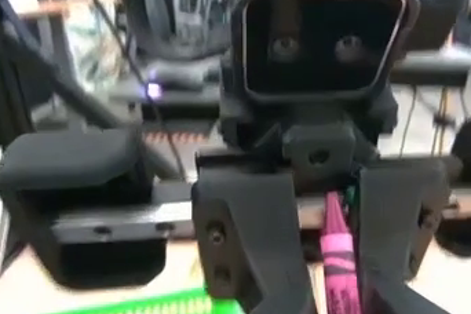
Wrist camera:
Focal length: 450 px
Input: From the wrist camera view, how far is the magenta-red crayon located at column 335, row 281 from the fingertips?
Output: About 3 mm.
